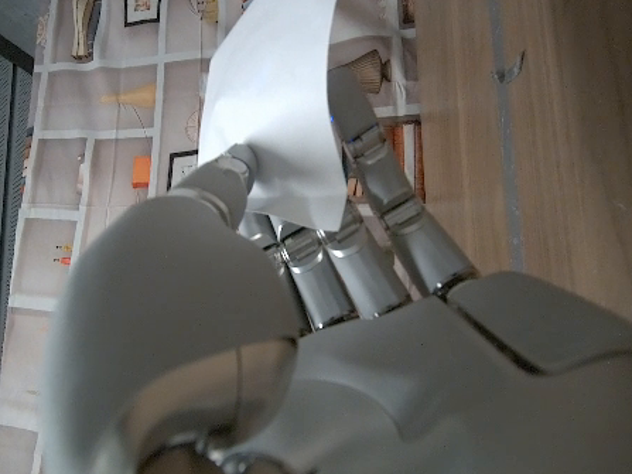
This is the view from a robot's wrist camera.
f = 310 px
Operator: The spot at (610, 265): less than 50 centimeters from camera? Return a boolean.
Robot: True
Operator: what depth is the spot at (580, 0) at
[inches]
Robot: 8.2 inches.
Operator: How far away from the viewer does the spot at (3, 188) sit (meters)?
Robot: 1.147 meters.
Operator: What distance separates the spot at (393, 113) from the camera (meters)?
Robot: 0.592 meters.
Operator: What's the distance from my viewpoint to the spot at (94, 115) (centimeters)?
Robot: 65.4 centimeters.
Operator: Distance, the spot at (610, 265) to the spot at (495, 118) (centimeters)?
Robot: 16.8 centimeters.
